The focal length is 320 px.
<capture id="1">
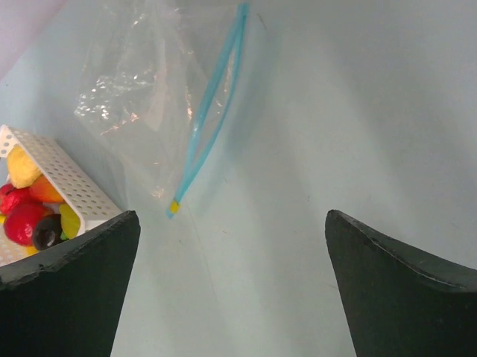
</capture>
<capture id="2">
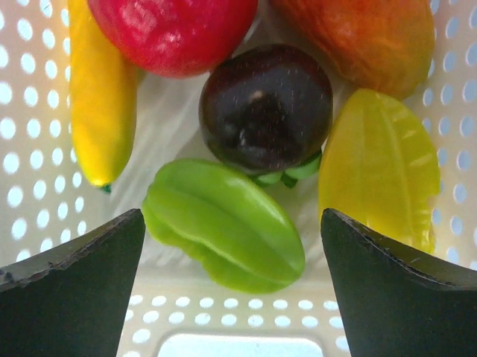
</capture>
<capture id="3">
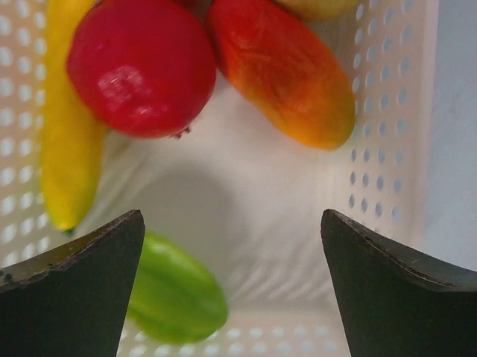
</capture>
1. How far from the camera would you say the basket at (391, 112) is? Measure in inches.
Approximately 6.7 inches.
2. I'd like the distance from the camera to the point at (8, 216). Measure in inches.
Approximately 6.2 inches.
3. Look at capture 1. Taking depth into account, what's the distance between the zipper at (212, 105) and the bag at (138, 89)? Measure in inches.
Approximately 5.6 inches.
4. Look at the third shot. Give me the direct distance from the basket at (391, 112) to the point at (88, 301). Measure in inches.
Approximately 6.4 inches.
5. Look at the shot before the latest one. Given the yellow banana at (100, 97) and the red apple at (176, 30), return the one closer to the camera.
The red apple.
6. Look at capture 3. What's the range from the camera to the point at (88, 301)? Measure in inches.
Approximately 3.6 inches.
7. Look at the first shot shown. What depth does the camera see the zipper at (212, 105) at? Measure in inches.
Approximately 15.9 inches.
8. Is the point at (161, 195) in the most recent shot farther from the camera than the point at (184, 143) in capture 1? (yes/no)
No.
